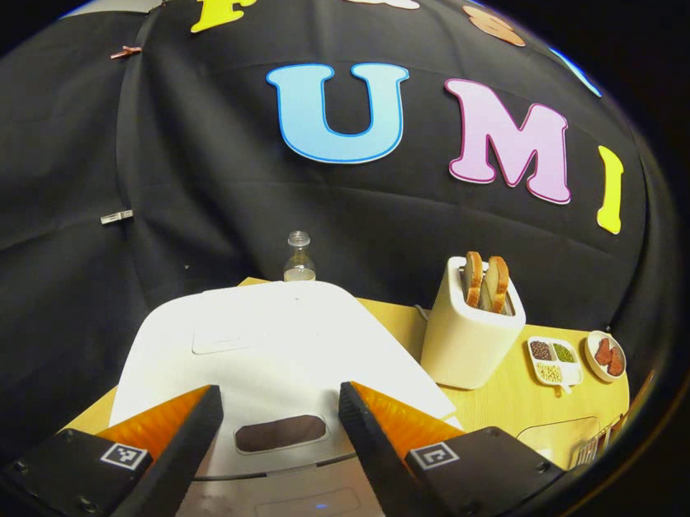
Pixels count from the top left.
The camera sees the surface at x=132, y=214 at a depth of 0.605 meters.
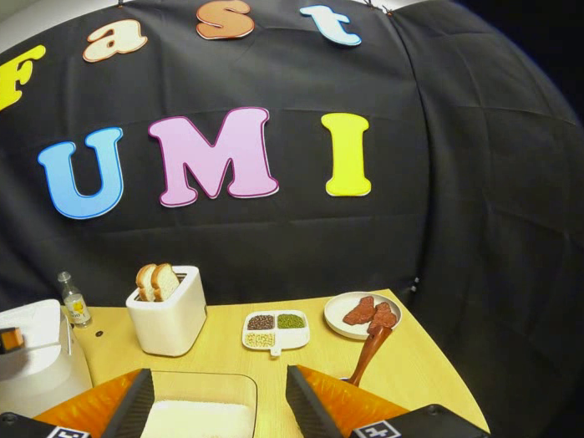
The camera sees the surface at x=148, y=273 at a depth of 0.499 meters.
